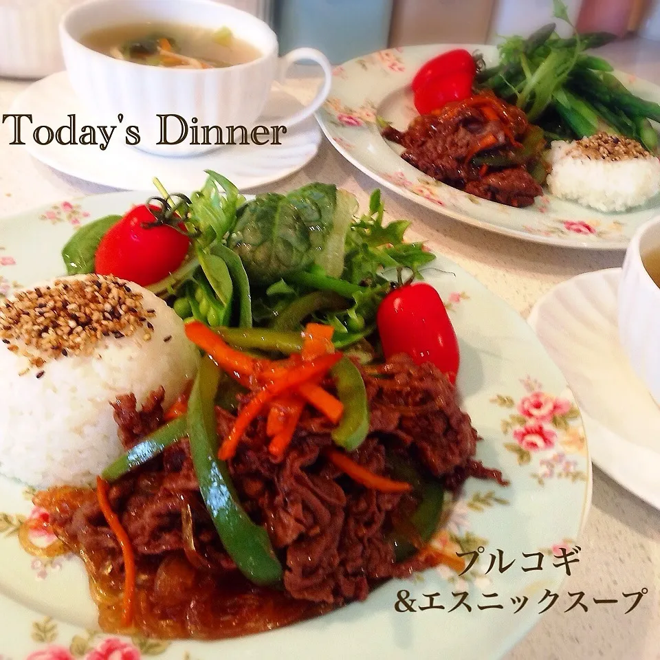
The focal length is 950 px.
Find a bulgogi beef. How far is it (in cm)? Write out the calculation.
Pixel: (276, 500)
Opposite edges: (90, 576), (475, 442)
Size in pixels = sqrt((475 - 90)**2 + (576 - 442)**2) = 408 px
Physical size ~ 13.0 cm
Depth = focal length * physical size / size in pixels = 950 * 13.0 / 408 = 30.3 cm
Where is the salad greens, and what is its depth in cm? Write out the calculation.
Pixel: (274, 256)
Opposite edges: (71, 242), (425, 264)
Size in pixels = sqrt((425 - 71)**2 + (264 - 242)**2) = 355 px
Physical size ~ 14.3 cm
Depth = focal length * physical size / size in pixels = 950 * 14.3 / 355 = 38.3 cm
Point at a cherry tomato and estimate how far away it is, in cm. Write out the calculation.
Pixel: (419, 328)
Opposite edges: (389, 293), (456, 373)
Size in pixels = sqrt((456 - 389)**2 + (373 - 293)**2) = 104 px
Physical size ~ 4.0 cm
Depth = focal length * physical size / size in pixels = 950 * 4.0 / 104 = 36.5 cm
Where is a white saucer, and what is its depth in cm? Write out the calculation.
Pixel: (146, 165)
Opposite edges: (5, 124), (311, 159)
Size in pixels = sqrt((311 - 5)**2 + (159 - 124)**2) = 308 px
Physical size ~ 15.0 cm
Depth = focal length * physical size / size in pixels = 950 * 15.0 / 308 = 46.3 cm
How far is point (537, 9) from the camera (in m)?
0.624
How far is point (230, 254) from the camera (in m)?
0.372
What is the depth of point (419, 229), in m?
0.458
